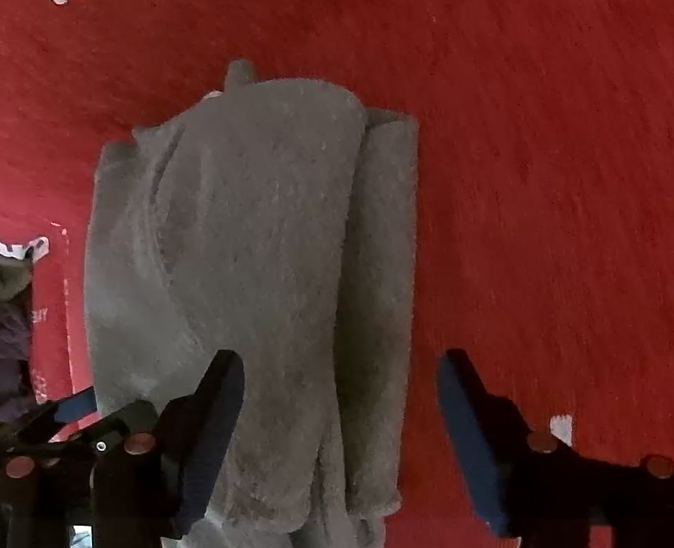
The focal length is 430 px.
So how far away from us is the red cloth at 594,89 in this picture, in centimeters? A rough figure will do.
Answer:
Estimated at 12 centimeters.
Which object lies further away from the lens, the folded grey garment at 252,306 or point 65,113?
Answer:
Point 65,113 is further.
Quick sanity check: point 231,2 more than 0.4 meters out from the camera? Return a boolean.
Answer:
False
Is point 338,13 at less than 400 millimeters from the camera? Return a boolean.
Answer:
True
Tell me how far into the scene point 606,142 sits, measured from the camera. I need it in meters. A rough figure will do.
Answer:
Its depth is about 0.12 meters.
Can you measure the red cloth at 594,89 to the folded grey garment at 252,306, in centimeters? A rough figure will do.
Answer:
Somewhere around 15 centimeters.
